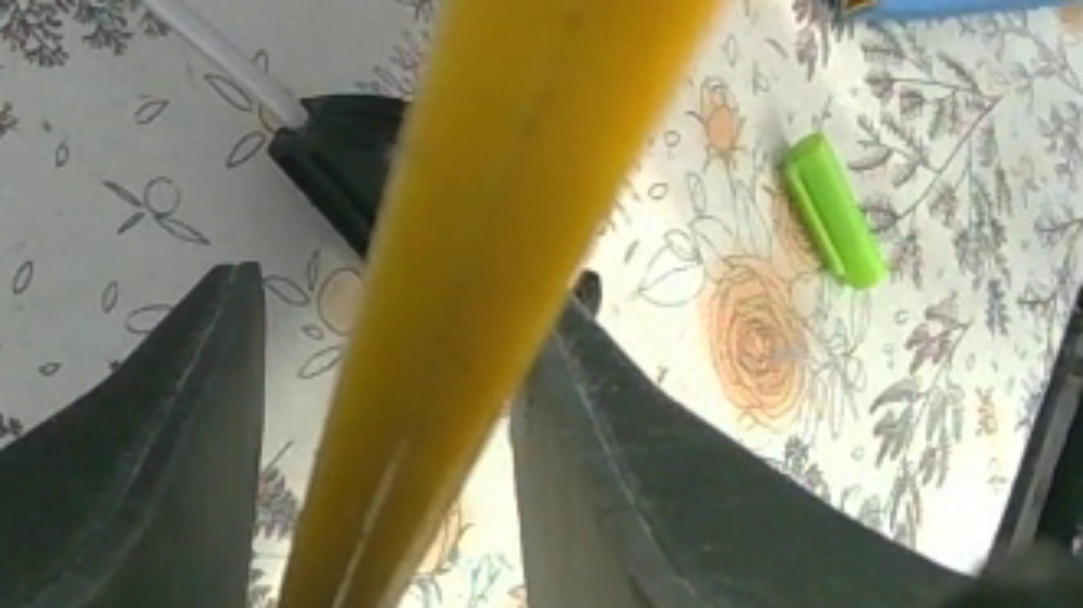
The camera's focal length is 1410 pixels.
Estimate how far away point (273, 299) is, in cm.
24.8
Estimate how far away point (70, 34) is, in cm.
23.4
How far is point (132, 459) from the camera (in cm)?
9.2
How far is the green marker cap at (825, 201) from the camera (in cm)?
37.5
